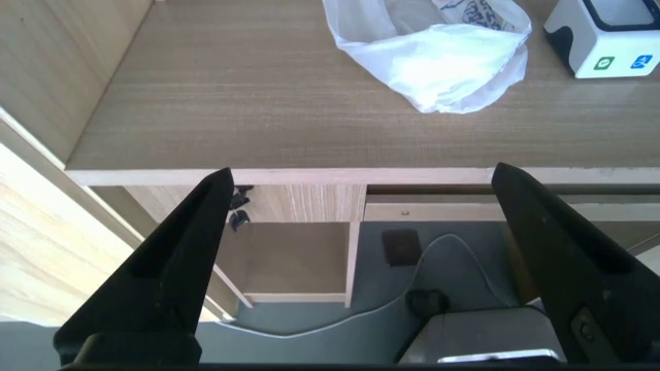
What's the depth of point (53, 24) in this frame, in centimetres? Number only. 33.9
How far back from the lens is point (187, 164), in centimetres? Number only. 35.4
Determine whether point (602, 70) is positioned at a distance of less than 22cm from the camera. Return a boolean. False
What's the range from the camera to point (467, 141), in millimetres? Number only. 378
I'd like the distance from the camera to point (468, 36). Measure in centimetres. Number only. 34.2
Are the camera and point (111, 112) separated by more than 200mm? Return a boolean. True
